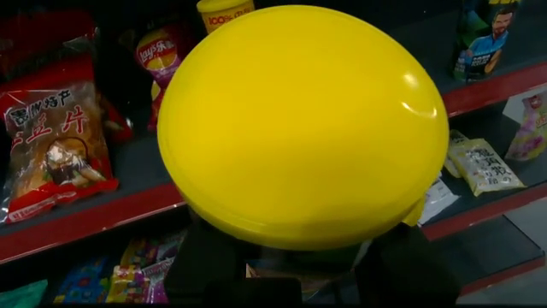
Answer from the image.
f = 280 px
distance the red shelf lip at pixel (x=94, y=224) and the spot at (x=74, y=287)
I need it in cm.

Approximately 54.3 centimetres.

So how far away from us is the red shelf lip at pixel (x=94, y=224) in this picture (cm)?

42.2 centimetres.

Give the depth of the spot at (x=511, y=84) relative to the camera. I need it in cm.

Looks like 44.7 centimetres.

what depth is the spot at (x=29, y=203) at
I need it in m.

Close to 0.432 metres.

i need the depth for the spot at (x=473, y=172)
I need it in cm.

Looks like 79.3 centimetres.

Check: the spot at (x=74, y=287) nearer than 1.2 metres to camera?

Yes

